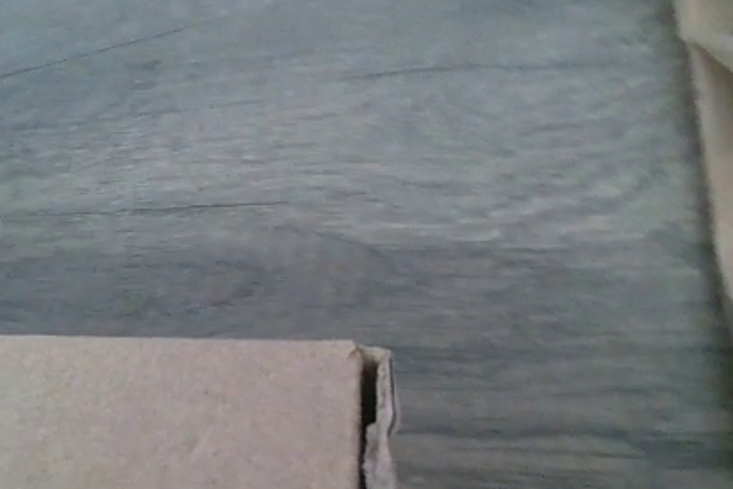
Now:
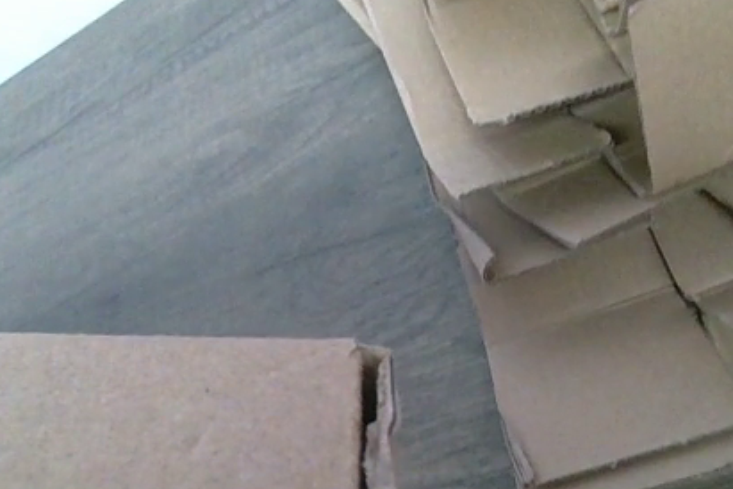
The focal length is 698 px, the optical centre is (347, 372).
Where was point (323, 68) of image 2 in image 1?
out of view
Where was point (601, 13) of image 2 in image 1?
out of view
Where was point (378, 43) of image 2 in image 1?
out of view
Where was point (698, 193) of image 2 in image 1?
out of view
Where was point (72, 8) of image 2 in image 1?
out of view
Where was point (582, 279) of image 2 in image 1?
out of view
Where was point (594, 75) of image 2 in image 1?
out of view
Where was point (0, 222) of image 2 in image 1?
out of view
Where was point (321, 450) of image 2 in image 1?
moved
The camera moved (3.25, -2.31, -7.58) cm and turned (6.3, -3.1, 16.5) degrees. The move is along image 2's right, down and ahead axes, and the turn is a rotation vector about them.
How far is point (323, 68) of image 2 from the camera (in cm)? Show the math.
Match in image 1: out of view, so can't triangulate
Estimated depth ≈ 32.1 cm
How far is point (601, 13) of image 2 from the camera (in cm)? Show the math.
Match in image 1: out of view, so can't triangulate
Estimated depth ≈ 20.3 cm
